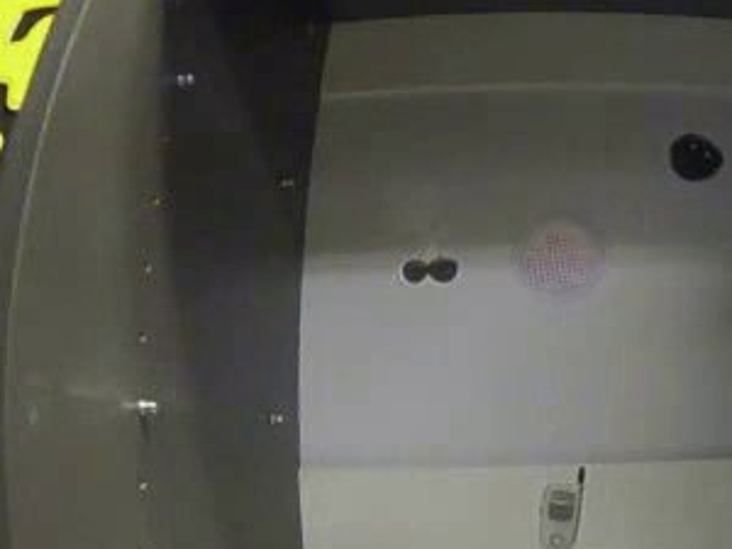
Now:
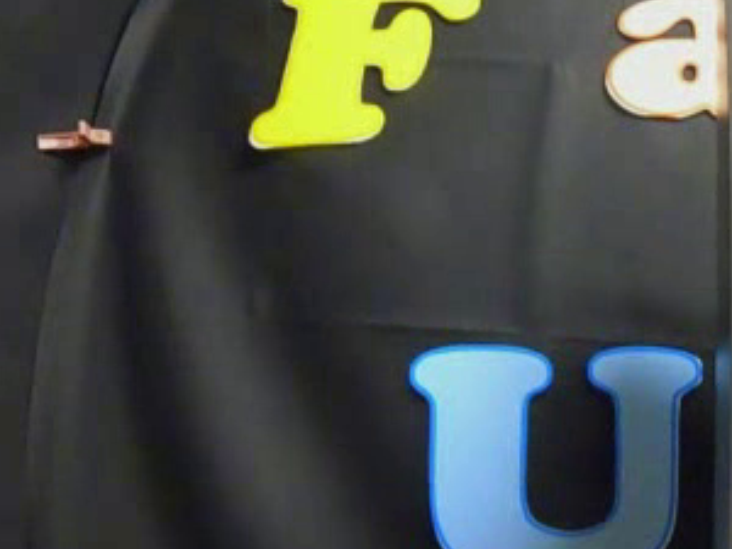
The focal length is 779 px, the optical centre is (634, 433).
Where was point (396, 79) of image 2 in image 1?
[17, 96]
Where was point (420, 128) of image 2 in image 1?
[32, 145]
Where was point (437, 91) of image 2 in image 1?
[56, 100]
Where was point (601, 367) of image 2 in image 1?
hidden
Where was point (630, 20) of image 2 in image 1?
hidden
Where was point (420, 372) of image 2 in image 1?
hidden
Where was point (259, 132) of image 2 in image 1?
out of view
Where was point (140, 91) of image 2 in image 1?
out of view
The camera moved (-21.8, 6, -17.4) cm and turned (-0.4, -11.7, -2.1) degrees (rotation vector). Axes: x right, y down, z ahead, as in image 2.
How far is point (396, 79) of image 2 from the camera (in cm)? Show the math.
In image 1: (17, 96)
Lens distortion: too large to triangulate
Depth by eye ~ 85.9 cm
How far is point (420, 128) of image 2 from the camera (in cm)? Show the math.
In image 1: (32, 145)
Lens distortion: too large to triangulate
Depth by eye ~ 86.0 cm
